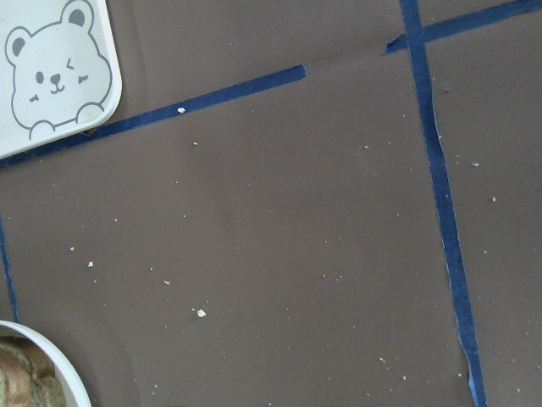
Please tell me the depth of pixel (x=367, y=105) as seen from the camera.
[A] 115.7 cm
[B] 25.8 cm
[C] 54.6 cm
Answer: [B]
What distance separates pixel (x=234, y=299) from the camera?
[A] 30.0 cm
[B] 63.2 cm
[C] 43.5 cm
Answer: [A]
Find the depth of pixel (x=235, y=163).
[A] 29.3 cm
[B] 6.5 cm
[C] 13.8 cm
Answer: [A]
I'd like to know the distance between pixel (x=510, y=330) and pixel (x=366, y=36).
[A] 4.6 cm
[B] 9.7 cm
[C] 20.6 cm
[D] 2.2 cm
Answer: [C]
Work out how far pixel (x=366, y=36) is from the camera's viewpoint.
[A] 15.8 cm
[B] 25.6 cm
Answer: [B]
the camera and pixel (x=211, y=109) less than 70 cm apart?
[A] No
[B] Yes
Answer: [B]
